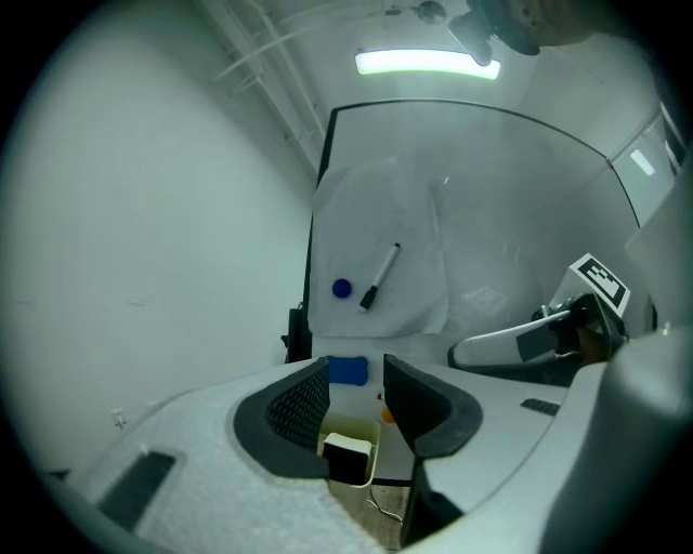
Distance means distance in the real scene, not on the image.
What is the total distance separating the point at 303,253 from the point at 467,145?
2236 millimetres

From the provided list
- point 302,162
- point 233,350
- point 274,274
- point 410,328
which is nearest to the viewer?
point 410,328

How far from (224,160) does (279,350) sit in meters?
2.063

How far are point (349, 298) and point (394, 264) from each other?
85mm

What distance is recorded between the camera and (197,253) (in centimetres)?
96.8

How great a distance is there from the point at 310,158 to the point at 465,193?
2483mm

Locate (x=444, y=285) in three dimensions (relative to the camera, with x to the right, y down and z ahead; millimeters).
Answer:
(133, 11, 210)

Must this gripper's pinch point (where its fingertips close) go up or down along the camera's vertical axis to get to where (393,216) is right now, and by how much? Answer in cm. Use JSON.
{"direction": "up", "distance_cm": 15.0}

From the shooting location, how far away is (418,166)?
0.866 ft

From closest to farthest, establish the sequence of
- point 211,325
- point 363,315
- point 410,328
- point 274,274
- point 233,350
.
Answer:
point 410,328
point 363,315
point 211,325
point 233,350
point 274,274

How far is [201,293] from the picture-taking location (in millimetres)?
996

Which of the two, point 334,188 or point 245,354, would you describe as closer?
point 334,188

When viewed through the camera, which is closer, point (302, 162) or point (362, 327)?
point (362, 327)

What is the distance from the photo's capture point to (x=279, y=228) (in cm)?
185.5

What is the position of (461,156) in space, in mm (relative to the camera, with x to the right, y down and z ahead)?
(226, -243, 246)

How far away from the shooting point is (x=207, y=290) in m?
1.042

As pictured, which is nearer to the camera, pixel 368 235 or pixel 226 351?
pixel 368 235

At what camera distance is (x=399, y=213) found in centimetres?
24.8

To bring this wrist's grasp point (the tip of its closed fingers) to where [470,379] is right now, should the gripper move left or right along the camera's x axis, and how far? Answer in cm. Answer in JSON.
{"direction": "right", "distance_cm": 5.4}

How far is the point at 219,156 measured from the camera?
1.019 meters

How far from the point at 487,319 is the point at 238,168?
1991 millimetres

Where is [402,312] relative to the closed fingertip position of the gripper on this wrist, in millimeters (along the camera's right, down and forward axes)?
(67, -4, 111)

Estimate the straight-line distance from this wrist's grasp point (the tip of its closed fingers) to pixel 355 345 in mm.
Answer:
134

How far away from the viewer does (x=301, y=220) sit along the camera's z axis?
226.2 cm

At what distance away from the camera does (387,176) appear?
255 mm

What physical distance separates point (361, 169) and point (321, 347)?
1.049 feet

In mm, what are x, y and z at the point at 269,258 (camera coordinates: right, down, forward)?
(-878, -208, 1691)
